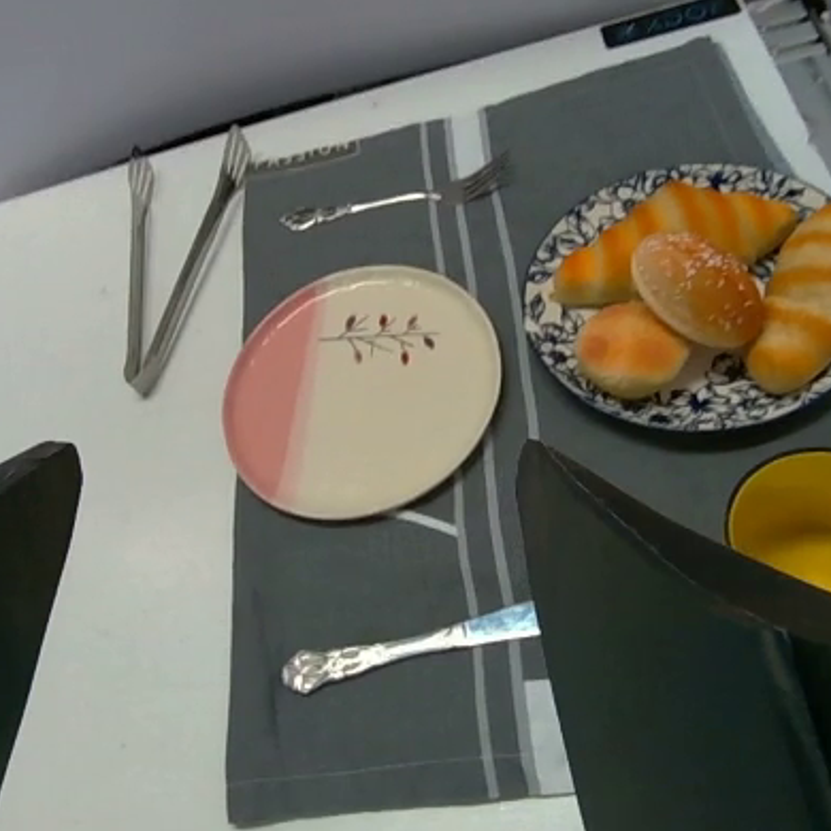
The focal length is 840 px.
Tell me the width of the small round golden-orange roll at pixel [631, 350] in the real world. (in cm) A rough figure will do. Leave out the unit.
6
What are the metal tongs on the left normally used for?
They are normally used for gripping and moving food without touching it by hand.
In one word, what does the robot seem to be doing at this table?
Serving
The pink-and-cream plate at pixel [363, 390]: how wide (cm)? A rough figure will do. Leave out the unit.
21
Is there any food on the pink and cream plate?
No, the pink and cream plate is empty.
